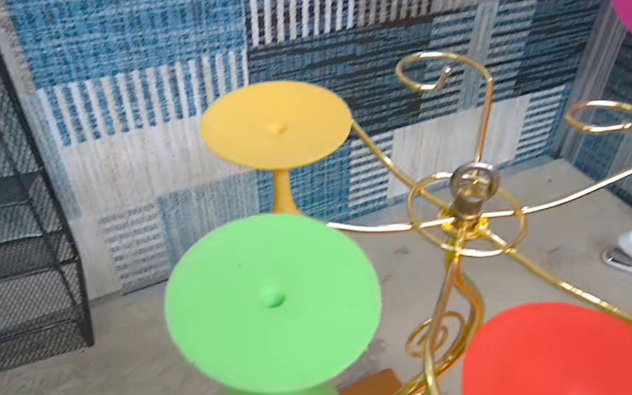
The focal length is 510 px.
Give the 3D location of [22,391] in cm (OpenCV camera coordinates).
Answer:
(-31.6, 19.7, 52.7)

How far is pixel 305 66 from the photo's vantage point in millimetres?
629

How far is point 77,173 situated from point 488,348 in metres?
0.52

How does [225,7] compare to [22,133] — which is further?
[225,7]

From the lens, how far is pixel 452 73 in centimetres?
74.0

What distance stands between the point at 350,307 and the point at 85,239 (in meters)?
0.51

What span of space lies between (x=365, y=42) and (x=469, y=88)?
0.665 ft

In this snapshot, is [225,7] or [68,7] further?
[225,7]

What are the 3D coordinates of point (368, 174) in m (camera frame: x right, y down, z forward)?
(0.076, -0.027, 0.763)

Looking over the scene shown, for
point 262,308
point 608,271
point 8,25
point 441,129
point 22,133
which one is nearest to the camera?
point 262,308

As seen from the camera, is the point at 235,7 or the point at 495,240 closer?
the point at 495,240

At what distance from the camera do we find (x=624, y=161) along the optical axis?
2.758 feet

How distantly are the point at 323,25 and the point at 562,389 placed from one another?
0.52 meters

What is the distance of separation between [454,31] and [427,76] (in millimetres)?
61

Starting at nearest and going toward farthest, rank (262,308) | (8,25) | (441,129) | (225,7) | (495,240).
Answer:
(262,308)
(495,240)
(8,25)
(225,7)
(441,129)

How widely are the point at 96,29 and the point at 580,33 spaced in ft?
2.26

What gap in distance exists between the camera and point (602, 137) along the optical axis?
86.7 cm

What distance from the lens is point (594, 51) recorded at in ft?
2.71

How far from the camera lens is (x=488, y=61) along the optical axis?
2.494ft

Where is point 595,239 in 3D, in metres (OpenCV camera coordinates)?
(0.399, 0.060, 0.728)

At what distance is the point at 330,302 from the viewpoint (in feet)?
0.58

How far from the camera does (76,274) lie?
1.792 ft

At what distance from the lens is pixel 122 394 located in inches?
20.71
